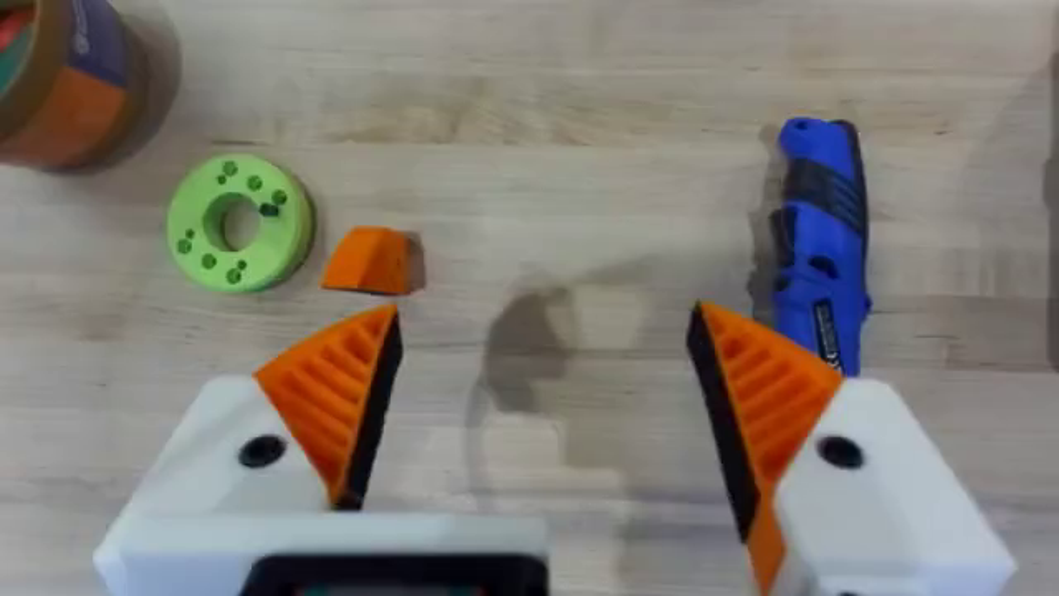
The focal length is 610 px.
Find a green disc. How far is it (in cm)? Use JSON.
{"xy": [234, 179], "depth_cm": 38.4}
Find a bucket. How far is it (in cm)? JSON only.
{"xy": [71, 57], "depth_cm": 33.7}
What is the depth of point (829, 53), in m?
0.39
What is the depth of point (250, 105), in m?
0.41
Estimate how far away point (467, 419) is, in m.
0.39
